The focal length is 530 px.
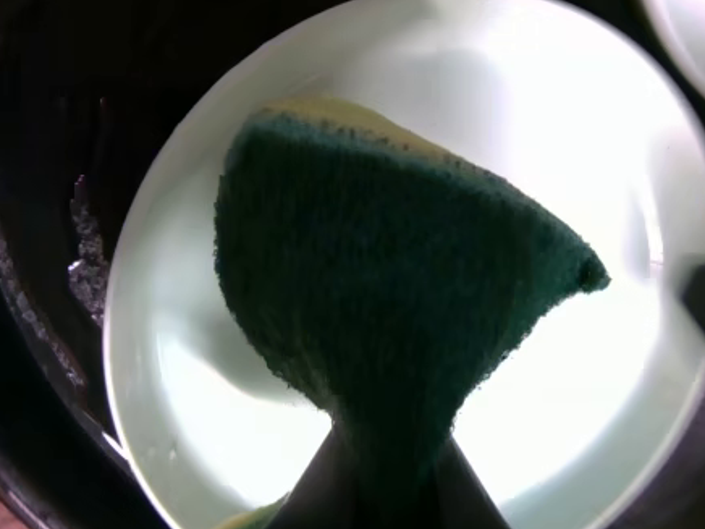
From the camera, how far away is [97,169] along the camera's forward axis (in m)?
0.136

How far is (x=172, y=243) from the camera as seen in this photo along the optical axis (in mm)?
141

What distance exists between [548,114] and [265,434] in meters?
0.129

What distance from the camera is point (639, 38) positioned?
156 mm

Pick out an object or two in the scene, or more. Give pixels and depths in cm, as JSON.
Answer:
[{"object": "dark green sponge", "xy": [385, 275], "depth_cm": 7.4}]

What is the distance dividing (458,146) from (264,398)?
0.307 ft

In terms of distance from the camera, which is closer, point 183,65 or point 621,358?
point 183,65

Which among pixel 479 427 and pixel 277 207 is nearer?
pixel 277 207

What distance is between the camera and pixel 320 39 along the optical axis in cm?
13.4

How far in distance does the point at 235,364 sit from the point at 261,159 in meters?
0.086

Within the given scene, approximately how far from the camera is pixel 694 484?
0.684ft

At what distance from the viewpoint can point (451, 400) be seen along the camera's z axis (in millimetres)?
76

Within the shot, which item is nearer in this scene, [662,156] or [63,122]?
[63,122]

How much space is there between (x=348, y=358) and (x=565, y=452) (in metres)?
0.150

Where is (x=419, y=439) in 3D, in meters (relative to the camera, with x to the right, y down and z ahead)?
(0.010, 0.025, 0.075)

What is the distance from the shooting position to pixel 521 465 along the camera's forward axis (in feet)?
0.613

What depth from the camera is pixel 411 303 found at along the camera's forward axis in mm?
74

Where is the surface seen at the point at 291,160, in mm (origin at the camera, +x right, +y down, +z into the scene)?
(-9, -15, 79)
